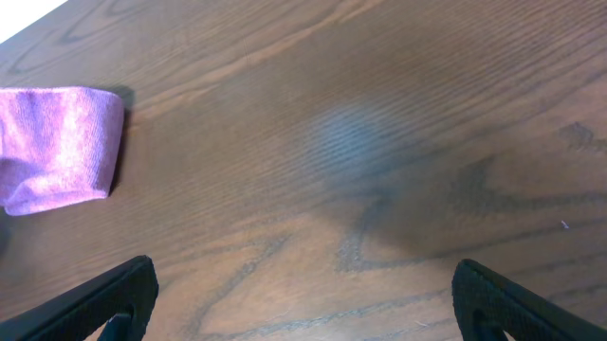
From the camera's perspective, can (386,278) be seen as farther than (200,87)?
No

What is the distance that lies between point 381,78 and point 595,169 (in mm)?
156

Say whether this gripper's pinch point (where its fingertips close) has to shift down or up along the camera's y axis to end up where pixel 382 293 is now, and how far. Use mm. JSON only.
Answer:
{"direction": "down", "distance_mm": 48}

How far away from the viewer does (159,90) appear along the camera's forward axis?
0.354m

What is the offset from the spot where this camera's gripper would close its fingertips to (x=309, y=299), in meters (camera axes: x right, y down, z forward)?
(0.007, 0.058, 0.124)

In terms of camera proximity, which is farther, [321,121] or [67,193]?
[67,193]

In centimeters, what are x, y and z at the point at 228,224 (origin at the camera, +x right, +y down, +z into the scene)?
(-6.2, 4.8, 26.2)

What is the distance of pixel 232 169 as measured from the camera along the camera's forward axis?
28.1 centimetres

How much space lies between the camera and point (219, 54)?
341mm

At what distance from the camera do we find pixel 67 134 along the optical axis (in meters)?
0.328

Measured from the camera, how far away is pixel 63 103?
33.0 centimetres

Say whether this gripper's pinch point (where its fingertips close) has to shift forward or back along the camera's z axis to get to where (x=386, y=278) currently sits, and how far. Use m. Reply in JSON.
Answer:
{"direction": "forward", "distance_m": 0.112}

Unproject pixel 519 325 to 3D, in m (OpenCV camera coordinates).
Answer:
(0.046, 0.033, 0.064)

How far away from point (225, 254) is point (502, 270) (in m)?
0.197

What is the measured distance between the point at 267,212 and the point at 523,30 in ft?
0.805

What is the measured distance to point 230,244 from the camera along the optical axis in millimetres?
254

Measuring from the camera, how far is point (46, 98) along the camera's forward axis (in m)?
0.330

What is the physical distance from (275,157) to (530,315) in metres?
0.223

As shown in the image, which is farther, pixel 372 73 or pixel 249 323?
pixel 372 73

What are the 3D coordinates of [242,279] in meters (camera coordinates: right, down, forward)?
(-0.046, 0.087, 0.241)

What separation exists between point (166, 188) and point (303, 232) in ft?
0.490

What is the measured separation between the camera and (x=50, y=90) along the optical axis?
330mm

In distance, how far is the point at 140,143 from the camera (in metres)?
0.333

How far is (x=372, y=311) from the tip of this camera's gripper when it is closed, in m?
0.132

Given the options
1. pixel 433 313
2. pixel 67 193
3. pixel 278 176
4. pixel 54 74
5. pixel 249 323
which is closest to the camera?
pixel 433 313

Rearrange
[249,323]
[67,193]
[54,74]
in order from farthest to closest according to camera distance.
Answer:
1. [54,74]
2. [67,193]
3. [249,323]

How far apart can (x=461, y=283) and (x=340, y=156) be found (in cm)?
16.9
